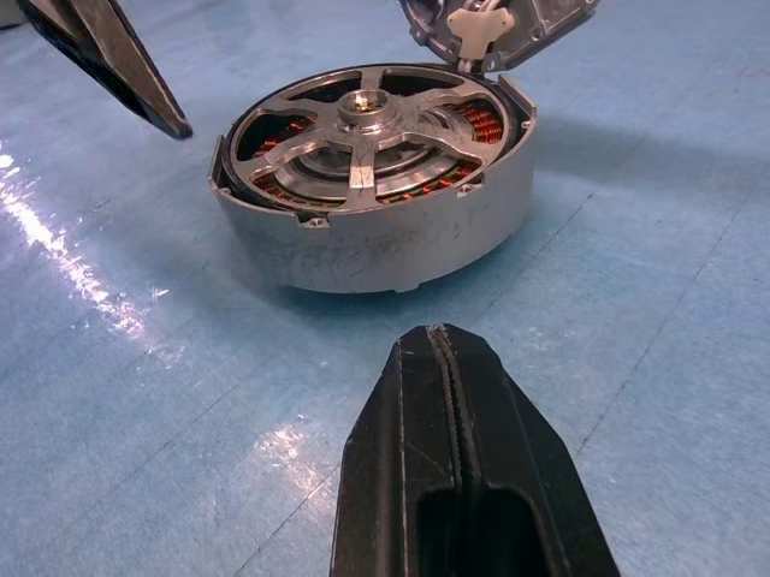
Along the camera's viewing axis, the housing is 4.8 inches out.
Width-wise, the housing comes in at 3.7 inches.
